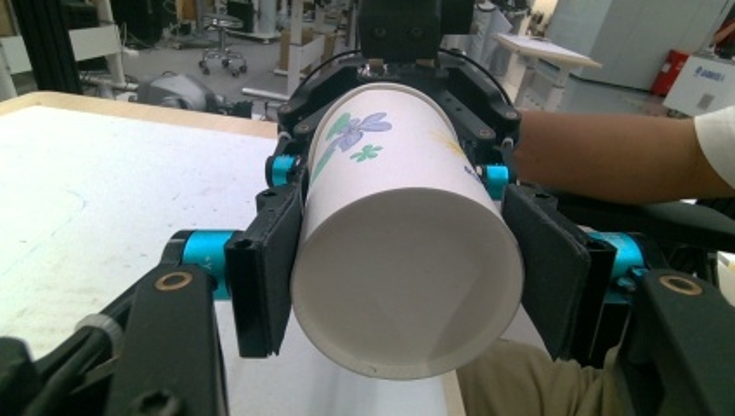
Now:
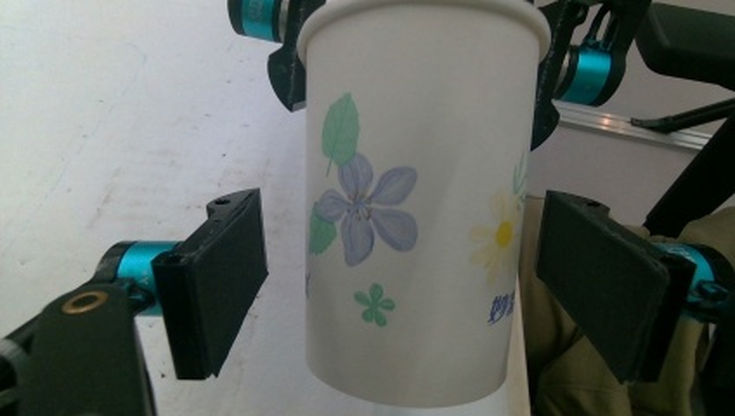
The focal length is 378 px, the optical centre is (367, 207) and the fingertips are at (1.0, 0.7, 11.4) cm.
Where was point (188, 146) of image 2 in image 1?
[116, 284]
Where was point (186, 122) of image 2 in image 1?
[118, 261]
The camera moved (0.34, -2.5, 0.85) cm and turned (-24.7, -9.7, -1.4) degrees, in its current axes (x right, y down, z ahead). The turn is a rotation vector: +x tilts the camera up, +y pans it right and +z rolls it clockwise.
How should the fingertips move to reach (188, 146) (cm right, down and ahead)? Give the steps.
Same point in image 1: (116, 284)
Lens distortion: small
Without the rotation = (116, 284) rotated by (24.7, 9.7, 1.4) degrees = (199, 114)
Disparity in y = 114 - 146 = -32 px
Pixels from centre = 114 - 207 = -93 px
Depth = (focal length * move down - pixels from centre * move ahead) / disparity = (378 * (-2.5) - (-93) * 0.85) / (-32) = (-945 - (-79.05)) / (-32) = -865.95 / (-32) = 27.1 cm
Right of the camera ~ -13.0 cm
Down from the camera ~ -4.4 cm
Offset = (right, down, depth) - fingertips = (-13.0, -4.4, 27.1) - (1.0, 0.7, 11.4) = (-14.0, -5.1, 15.7) cm
Is that point where the fingertips would close? no
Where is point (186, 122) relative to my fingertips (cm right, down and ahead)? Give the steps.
Same point in image 1: (118, 261)
Lens distortion: small
Without the rotation = (118, 261) rotated by (24.7, 9.7, 1.4) degrees = (196, 92)
Disparity in y = 92 - 122 = -30 px
Pixels from centre = 92 - 207 = -115 px
Depth = (focal length * move down - pixels from centre * move ahead) / disparity = (378 * (-2.5) - (-115) * 0.85) / (-30) = (-945 - (-97.75)) / (-30) = -847.25 / (-30) = 28.2 cm
Right of the camera ~ -13.7 cm
Down from the camera ~ -6.5 cm
Offset = (right, down, depth) - fingertips = (-13.7, -6.5, 28.2) - (1.0, 0.7, 11.4) = (-14.7, -7.2, 16.8) cm
Is that point where the fingertips would close? no
